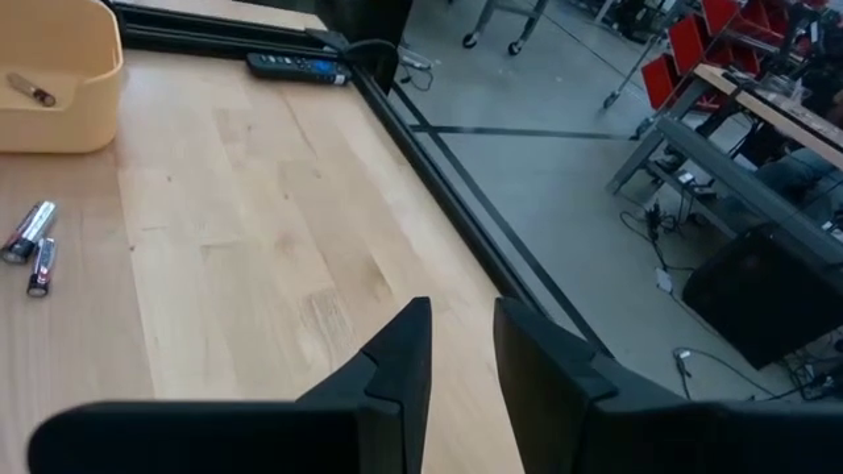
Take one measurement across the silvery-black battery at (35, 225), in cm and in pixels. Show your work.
Real size ≈ 5.2 cm
Edge pixels: (9, 262), (51, 203)
Size in the image = sqrt((51 - 9)^2 + (262 - 203)^2) = 72 px
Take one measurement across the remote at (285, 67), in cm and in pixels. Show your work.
Real size ≈ 13.3 cm
Edge pixels: (248, 64), (349, 73)
Size in the image = sqrt((349 - 248)^2 + (73 - 64)^2) = 101 px
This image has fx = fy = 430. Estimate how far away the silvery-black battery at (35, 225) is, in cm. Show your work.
Depth = focal length * real size / size in the image = 430 * 5.2 / 72 = 31.1 cm
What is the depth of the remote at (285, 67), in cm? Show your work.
Depth = focal length * real size / size in the image = 430 * 13.3 / 101 = 56.6 cm
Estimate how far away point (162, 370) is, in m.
0.267
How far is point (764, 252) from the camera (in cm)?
185.0
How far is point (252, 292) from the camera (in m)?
0.328
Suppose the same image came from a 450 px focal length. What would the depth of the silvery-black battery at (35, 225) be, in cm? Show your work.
Depth = focal length * real size / size in the image = 450 * 5.2 / 72 = 32.5 cm
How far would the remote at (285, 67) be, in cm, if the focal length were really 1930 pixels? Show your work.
Depth = focal length * real size / size in the image = 1930 * 13.3 / 101 = 254.1 cm
